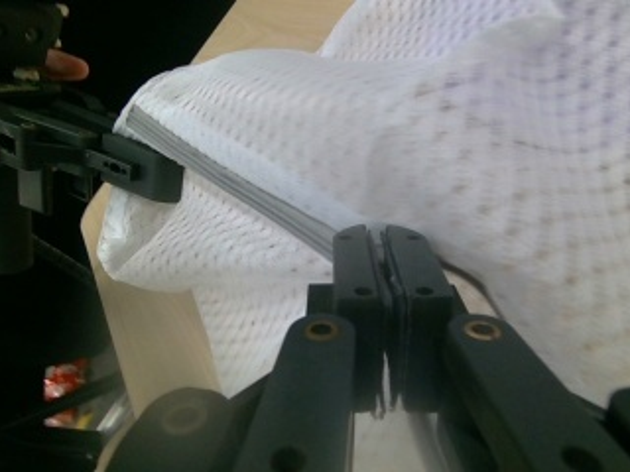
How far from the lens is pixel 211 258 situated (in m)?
0.168

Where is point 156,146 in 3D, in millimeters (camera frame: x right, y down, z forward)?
(-60, -34, 165)

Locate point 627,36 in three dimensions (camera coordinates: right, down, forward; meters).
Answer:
(0.089, -0.057, 0.117)

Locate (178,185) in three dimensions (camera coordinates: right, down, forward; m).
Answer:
(-0.054, -0.020, 0.173)

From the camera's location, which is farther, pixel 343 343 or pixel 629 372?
pixel 629 372

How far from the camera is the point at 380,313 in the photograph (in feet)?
0.246

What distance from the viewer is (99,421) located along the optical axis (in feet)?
4.729

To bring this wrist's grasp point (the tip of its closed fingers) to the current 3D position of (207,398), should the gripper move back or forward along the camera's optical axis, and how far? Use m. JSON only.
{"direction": "back", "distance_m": 0.053}

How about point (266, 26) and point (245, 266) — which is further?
point (266, 26)

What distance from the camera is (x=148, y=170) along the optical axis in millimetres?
166

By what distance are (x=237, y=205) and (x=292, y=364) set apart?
0.105 meters

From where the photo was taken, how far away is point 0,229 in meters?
0.220

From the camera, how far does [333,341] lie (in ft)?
0.216

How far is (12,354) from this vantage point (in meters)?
1.221

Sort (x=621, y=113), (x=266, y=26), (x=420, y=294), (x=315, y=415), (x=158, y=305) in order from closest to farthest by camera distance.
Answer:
(x=315, y=415)
(x=420, y=294)
(x=621, y=113)
(x=158, y=305)
(x=266, y=26)

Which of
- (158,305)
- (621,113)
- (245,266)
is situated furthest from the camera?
(158,305)

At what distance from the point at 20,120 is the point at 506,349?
178 mm

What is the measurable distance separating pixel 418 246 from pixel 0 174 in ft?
0.693

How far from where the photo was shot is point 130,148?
0.165 m

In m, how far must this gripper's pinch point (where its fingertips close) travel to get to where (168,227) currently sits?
0.101

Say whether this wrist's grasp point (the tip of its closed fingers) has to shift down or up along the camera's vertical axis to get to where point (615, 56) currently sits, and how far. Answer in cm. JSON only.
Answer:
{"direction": "up", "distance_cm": 5.9}

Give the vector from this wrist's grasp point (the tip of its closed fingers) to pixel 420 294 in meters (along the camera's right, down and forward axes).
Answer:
(0.004, 0.004, -0.037)

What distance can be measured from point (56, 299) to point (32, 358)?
0.241 m

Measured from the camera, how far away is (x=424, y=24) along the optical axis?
201mm

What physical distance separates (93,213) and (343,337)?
0.448 m

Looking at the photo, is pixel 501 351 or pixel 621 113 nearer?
pixel 501 351

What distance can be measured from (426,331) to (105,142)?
5.85 inches
